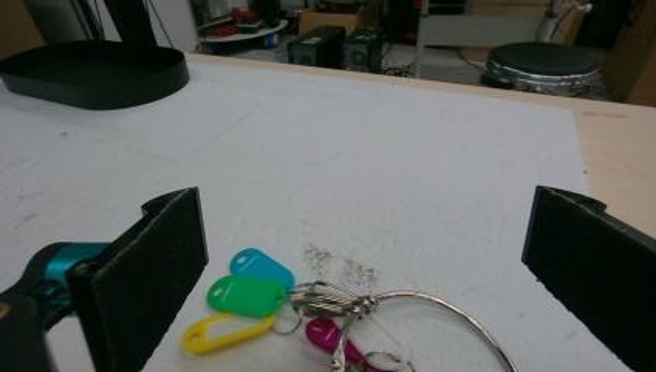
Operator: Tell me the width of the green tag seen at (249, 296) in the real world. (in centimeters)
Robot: About 2.0 cm across.
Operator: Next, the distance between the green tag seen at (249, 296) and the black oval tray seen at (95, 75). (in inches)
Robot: Around 19.8 in.
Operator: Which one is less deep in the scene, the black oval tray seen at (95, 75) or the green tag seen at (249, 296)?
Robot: The green tag is the nearer one.
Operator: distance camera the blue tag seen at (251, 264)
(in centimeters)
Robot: Around 20.5 cm.
